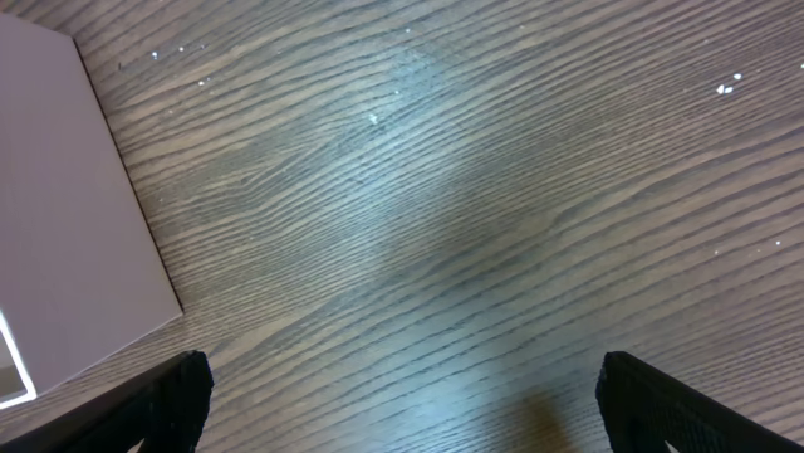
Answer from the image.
Determine if the end effector, advanced 14 cm along its pointing direction, would still be short of the box at (88, 296). Reply YES or NO. Answer: NO.
is the box at (88, 296) more right than the gripper fingers
Reply YES or NO. Answer: NO.
